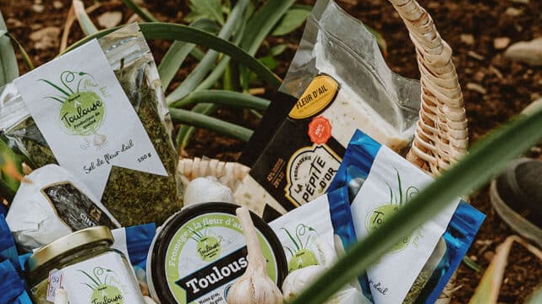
* **the vacuum-sealed cheese package at [328, 111] physical width:** 101 millimetres
* **the container lid with label at [206, 259] depth (from camera):** 922 millimetres
* **the sealed bag of green herbs grip opening:** 113 millimetres
